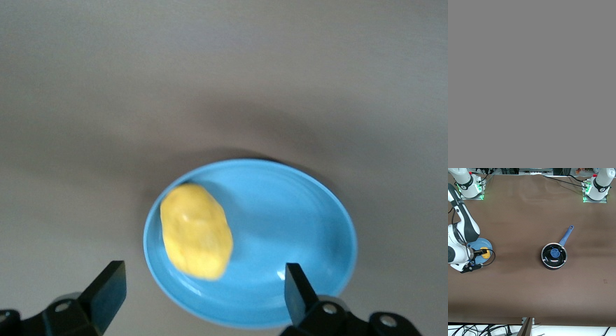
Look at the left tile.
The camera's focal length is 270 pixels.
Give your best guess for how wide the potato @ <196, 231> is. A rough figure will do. Close to 6 cm.
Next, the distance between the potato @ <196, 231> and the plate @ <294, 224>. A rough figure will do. About 10 cm apart.
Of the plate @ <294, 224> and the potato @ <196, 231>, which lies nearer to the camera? The potato is nearer.
